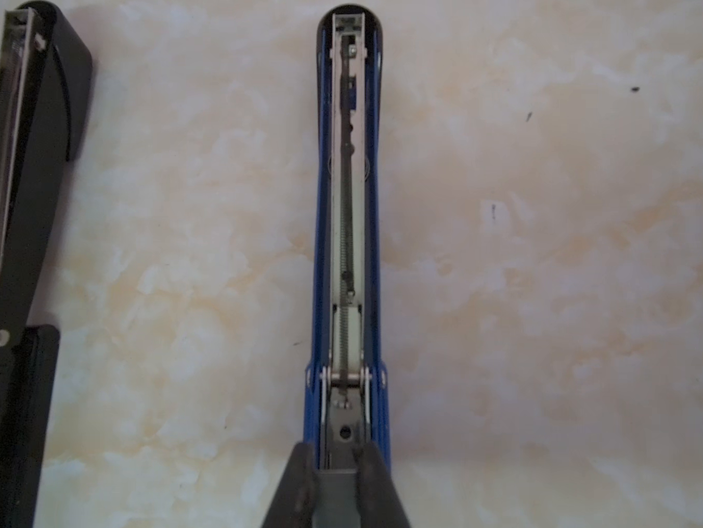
Q: Please tell me the depth of the point at (x=225, y=425) as seen from the camera. Answer in centimeters.
A: 13.8 cm
Q: What distance is the point at (x=464, y=39) from the camera at (centimeters)?
A: 17.6 cm
Q: Say the depth of the point at (x=457, y=162). Answer in centimeters.
A: 16.2 cm
Q: Farther one, the point at (x=308, y=84) or the point at (x=573, y=347)?
A: the point at (x=308, y=84)
Q: what depth is the point at (x=446, y=358) at
Answer in centimeters.
A: 14.4 cm
Q: For this image, determine the depth of the point at (x=424, y=375). Answer in centimeters.
A: 14.2 cm
